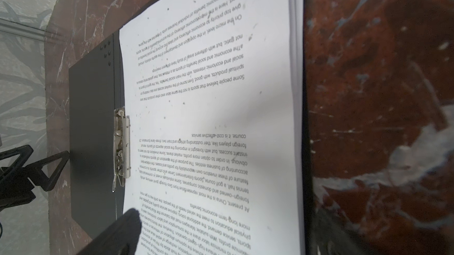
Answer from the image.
1. As the camera sees it, are both 'the gripper isn't right of the metal spine clip' and 'the metal spine clip isn't left of the gripper' true?
[A] yes [B] no
[B] no
2. Sorting detections by x ascending, would the metal spine clip come after or before an object sitting exactly at the image centre?
[A] before [B] after
[A] before
